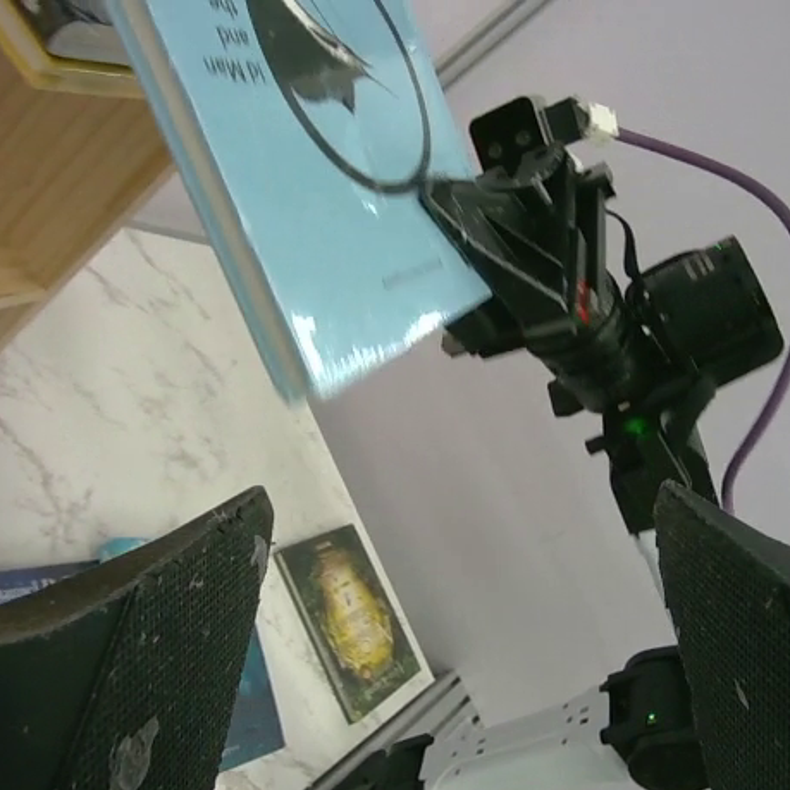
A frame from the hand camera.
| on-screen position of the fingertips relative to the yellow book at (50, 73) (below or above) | below |
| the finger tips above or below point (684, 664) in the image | above |
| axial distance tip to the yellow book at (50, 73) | 15.6 cm |
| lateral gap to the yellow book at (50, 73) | left 14.1 cm |
